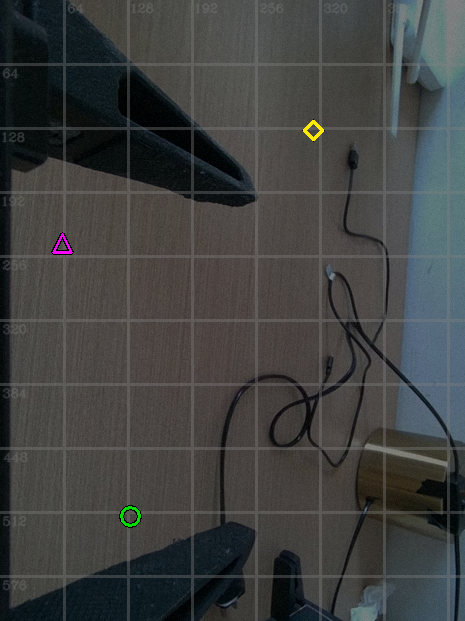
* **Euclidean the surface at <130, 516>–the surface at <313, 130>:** 400 mm.
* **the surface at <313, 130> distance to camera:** 446 mm.
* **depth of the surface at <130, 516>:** 279 mm.
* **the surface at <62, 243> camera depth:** 245 mm.
